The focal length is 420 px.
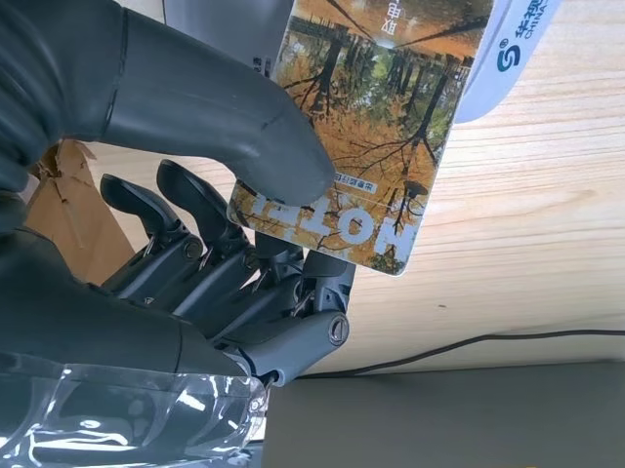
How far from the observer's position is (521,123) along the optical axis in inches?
7.87

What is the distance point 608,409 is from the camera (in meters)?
0.355

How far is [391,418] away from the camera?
1.205 feet

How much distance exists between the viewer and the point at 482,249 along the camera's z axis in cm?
27.2

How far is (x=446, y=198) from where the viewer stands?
0.778 ft

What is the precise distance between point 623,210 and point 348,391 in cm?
27.0

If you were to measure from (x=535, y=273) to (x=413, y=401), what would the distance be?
167 millimetres

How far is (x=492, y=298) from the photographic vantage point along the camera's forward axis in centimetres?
31.6

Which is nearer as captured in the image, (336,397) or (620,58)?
(620,58)

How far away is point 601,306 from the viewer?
32.8 centimetres

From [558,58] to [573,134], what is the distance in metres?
0.046

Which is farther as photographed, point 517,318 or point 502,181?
point 517,318

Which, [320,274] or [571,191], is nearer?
[320,274]

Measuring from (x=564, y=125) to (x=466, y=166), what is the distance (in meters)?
0.048

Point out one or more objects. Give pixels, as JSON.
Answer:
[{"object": "autumn-tree room key card", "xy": [368, 117]}, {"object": "white card reader", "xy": [516, 34]}]

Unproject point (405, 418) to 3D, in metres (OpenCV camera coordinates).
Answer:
(0.082, 0.163, 0.366)

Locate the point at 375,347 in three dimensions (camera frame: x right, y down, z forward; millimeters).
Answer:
(56, 101, 372)

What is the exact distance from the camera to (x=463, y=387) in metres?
0.389
